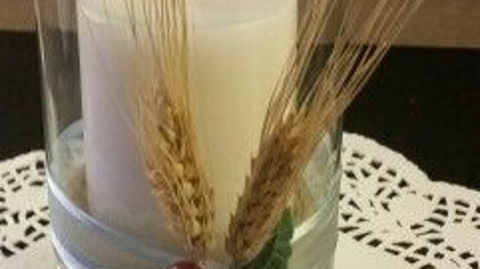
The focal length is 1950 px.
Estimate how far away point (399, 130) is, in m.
0.834
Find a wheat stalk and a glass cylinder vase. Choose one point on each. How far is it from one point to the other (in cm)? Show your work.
Wheat stalk: pixel (176, 170), depth ≈ 58.6 cm
Glass cylinder vase: pixel (232, 44), depth ≈ 59.8 cm
Offset across the image ≈ 4.2 cm
Depth offset = 59.8 − 58.6 = 1.2 cm
Total distance = √(offset across the image² + depth offset²) = √(4.2² + 1.2²) = 4.4 cm
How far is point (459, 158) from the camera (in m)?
0.802
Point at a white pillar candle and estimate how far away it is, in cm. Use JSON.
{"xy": [216, 78], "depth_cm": 60.1}
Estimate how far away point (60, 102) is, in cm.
66.9
